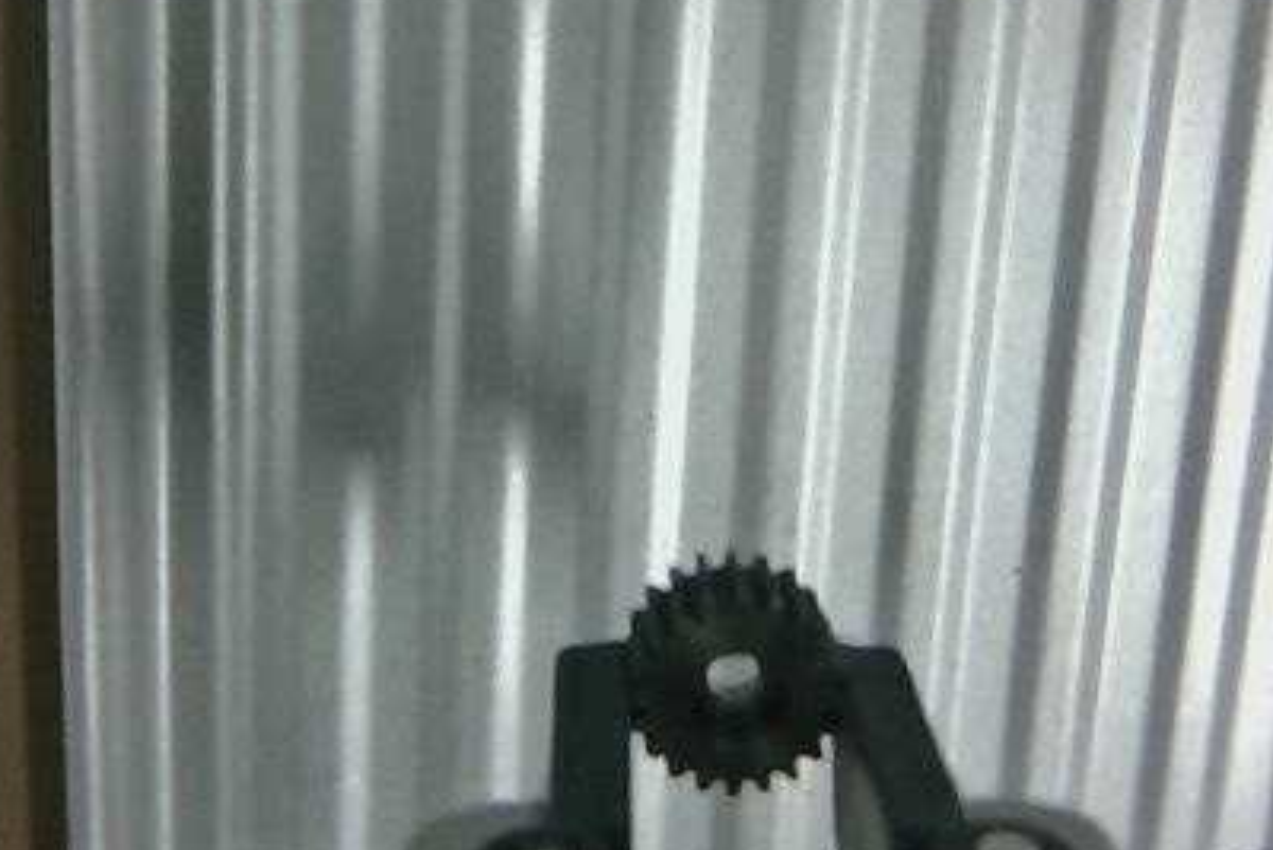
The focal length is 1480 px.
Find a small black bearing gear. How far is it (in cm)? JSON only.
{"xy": [730, 651], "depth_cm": 14.6}
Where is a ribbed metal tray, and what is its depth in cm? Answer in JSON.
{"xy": [927, 87], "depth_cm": 18.9}
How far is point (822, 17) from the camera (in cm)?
18.6
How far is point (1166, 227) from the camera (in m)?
0.195
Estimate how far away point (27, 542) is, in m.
0.192
